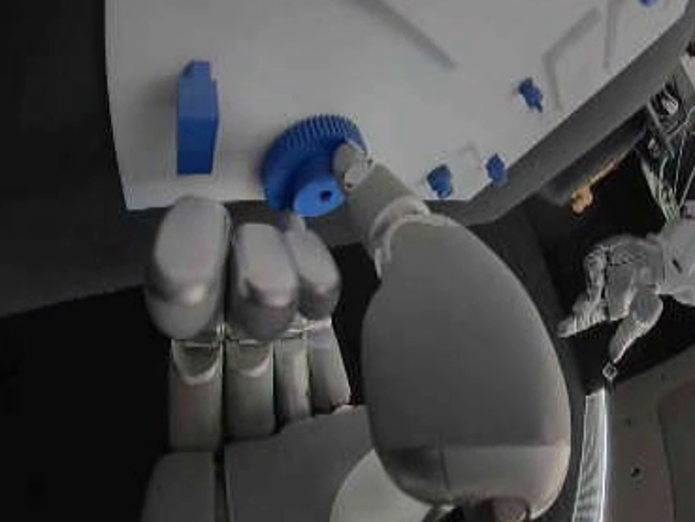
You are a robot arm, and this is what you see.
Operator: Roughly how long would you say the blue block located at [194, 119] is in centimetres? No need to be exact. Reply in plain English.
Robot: Probably 3 centimeters.
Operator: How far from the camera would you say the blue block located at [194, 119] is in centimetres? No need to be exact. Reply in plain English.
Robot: That's 6 centimeters.
